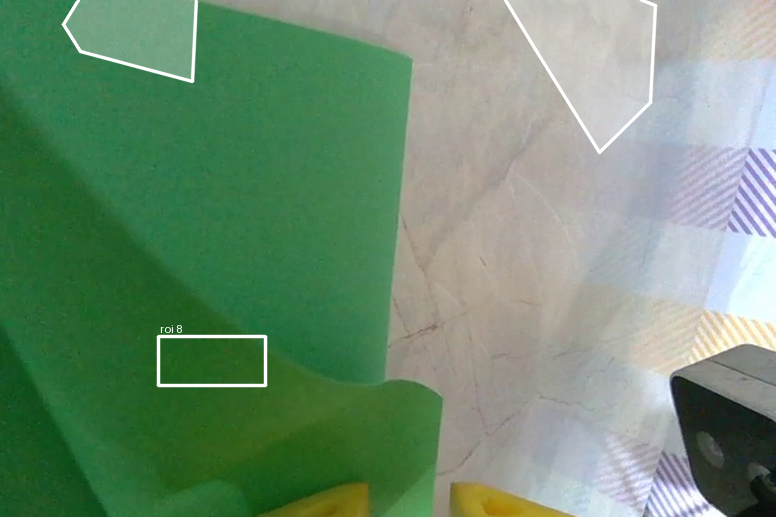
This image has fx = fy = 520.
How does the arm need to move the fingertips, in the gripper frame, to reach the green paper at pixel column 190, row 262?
Left: 2.9 centimetres, up: 4.9 centimetres and back: 0.4 centimetres.
